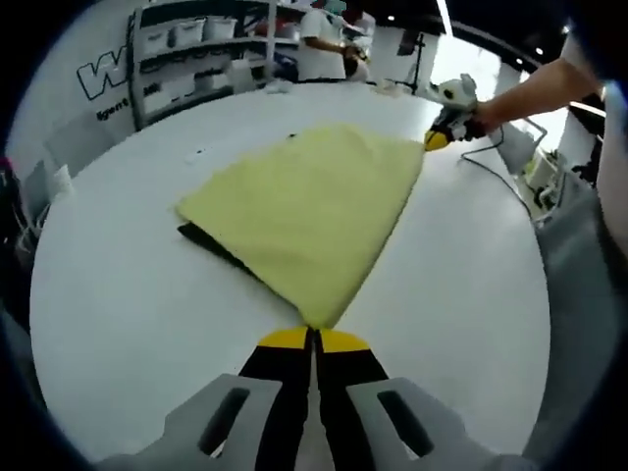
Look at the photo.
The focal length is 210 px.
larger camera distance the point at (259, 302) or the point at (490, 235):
The point at (490, 235).
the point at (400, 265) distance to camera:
0.17 meters.
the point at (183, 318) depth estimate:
0.12 meters.
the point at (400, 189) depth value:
0.25 meters.
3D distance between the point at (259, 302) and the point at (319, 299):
0.04 meters.
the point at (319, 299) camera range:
0.14 meters.
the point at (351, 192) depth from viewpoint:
0.23 meters.
